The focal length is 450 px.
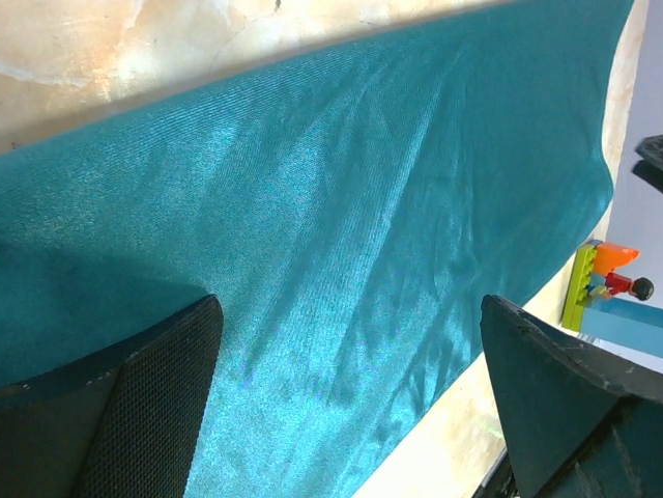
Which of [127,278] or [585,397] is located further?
[127,278]

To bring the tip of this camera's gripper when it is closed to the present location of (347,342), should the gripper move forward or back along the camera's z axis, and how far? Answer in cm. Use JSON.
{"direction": "forward", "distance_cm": 6.7}

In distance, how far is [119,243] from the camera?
125 millimetres

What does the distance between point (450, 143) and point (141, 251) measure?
16.9cm

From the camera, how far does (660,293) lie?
0.623 metres

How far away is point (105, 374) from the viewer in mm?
84

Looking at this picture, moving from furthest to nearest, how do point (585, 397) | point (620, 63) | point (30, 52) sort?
point (620, 63)
point (30, 52)
point (585, 397)

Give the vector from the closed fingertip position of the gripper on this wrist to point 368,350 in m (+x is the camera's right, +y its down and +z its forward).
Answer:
(0.013, 0.033, 0.081)

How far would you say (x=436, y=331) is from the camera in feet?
0.917

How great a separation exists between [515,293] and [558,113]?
0.145m

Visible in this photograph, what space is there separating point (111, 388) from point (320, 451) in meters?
0.163

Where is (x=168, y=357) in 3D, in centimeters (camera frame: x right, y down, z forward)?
(-3.9, 2.6, 10.8)

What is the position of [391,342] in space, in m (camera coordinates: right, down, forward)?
(0.033, 0.051, 0.244)

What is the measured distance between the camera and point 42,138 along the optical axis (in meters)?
0.107

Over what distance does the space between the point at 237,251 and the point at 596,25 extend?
339mm

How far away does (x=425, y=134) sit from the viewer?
0.217 metres

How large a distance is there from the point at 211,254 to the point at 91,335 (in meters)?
0.041

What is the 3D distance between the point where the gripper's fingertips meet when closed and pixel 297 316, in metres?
0.042

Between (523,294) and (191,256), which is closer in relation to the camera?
(191,256)

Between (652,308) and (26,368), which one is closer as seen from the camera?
(26,368)

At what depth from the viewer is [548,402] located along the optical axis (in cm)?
9.5

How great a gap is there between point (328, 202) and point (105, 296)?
0.290ft

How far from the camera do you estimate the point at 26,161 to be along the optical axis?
10.4 centimetres

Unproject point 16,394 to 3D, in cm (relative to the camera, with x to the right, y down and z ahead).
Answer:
(-5.1, 2.4, 7.4)

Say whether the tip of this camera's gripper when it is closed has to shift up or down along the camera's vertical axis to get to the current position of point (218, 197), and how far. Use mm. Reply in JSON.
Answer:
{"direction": "up", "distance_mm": 36}

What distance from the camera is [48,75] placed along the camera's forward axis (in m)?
0.105

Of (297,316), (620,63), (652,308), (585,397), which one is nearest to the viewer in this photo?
(585,397)
